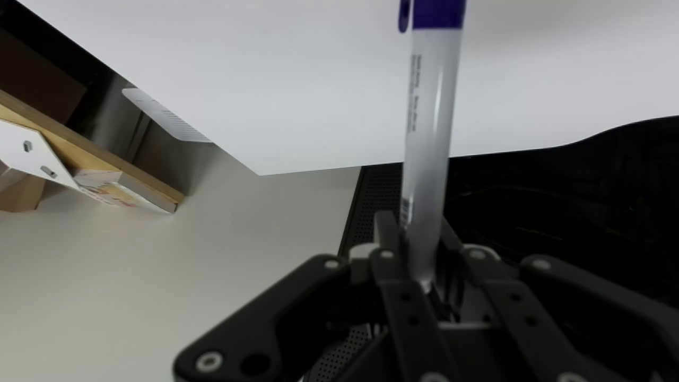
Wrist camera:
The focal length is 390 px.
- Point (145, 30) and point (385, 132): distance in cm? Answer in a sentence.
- I'd say 28.3 cm.
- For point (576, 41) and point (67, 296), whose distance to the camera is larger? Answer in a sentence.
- Point (67, 296), it's more distant.
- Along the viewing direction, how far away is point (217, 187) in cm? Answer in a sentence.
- Point (217, 187) sits about 119.2 cm away.
